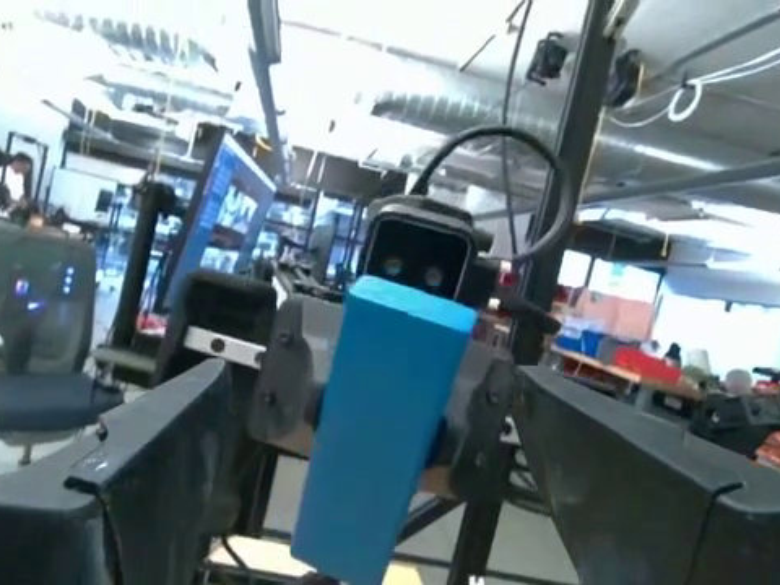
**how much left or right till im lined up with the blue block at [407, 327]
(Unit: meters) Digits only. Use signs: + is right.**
+0.007

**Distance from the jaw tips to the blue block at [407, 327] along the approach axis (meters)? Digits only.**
0.016

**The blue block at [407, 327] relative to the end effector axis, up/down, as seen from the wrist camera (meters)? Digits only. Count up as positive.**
+0.007

